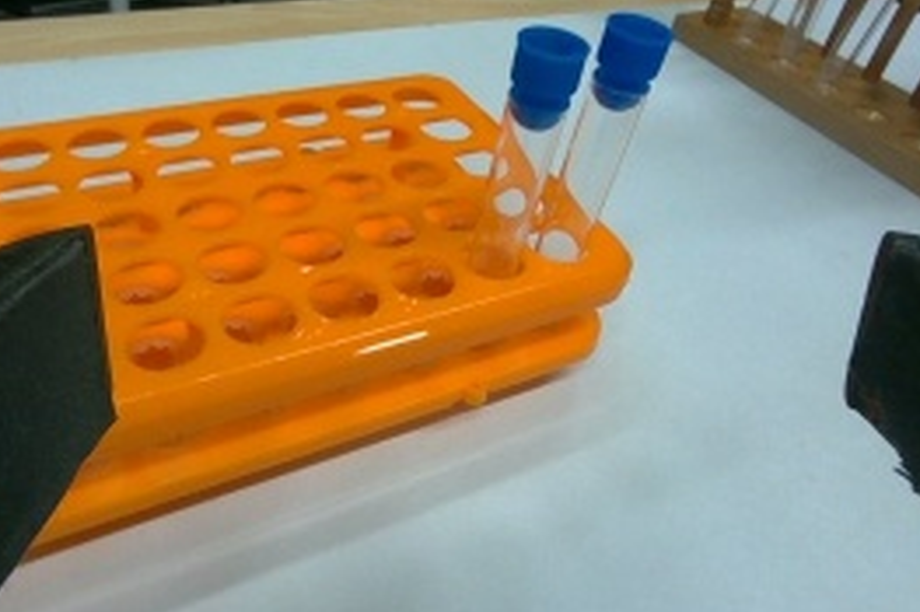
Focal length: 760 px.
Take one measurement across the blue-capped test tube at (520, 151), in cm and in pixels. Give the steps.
Actual size ≈ 1.4 cm
Edges: (498, 146), (552, 159)
Apparent size = sqrt((552 - 498)^2 + (159 - 146)^2) = 56 px
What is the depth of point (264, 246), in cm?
20.5
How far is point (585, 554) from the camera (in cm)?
19.7
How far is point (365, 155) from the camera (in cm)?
24.6
